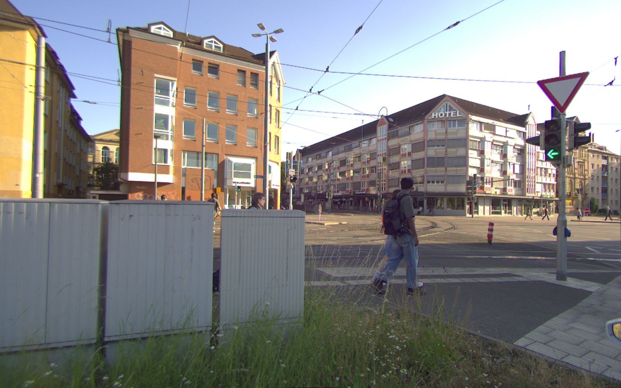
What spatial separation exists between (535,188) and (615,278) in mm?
69899

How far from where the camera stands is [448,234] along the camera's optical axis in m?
14.7

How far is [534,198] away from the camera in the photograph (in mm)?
68924

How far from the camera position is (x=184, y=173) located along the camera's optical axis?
33035 mm

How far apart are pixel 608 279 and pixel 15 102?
119 ft

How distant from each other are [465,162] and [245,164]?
3744cm

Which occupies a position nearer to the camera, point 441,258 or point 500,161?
point 441,258

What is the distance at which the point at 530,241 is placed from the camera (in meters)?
12.7

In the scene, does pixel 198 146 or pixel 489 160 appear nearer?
pixel 198 146

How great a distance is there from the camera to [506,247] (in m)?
11.0

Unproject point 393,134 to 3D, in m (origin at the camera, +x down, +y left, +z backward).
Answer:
(-11.68, -15.88, -62.90)

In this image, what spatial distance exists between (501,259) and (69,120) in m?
53.0

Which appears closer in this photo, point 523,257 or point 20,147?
point 523,257

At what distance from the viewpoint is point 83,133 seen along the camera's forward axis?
178 ft

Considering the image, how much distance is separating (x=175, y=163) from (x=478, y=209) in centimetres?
4942

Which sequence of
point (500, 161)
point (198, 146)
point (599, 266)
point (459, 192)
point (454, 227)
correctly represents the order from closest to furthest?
point (599, 266) < point (454, 227) < point (198, 146) < point (459, 192) < point (500, 161)

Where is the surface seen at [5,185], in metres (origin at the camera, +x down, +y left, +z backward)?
(-0.83, 24.17, -25.00)

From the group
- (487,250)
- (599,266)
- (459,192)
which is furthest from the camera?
(459,192)

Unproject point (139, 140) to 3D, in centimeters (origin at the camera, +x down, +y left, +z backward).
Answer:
(-508, 1635, -3002)

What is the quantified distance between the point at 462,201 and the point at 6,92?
57805 millimetres

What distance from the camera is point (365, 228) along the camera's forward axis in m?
17.1

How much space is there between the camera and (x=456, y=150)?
5375cm

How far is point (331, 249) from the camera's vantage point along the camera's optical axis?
9415mm
